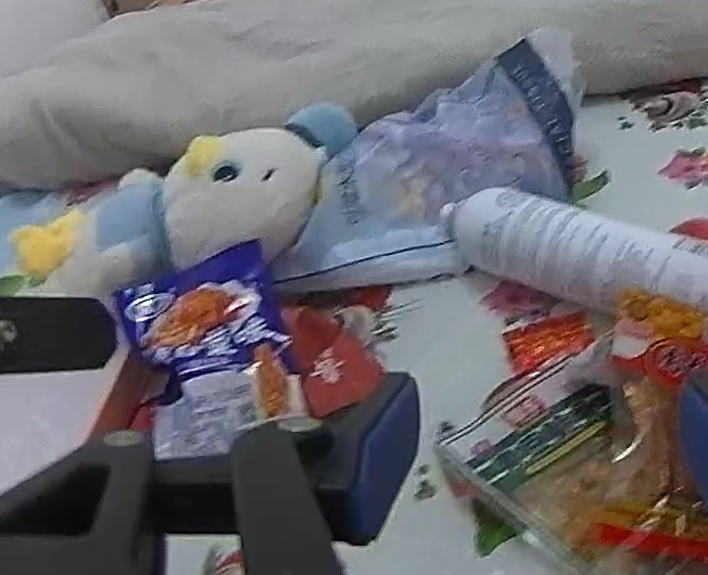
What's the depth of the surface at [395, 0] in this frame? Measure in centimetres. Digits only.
84.6
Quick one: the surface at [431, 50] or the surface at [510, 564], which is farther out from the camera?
surface at [431, 50]
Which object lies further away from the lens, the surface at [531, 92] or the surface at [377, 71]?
surface at [377, 71]
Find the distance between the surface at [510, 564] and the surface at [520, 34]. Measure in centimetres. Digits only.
49.1
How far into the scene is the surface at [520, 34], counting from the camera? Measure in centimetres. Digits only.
69.2
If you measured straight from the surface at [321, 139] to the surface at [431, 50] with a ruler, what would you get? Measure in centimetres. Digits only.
17.5
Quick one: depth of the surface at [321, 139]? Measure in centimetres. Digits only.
61.4
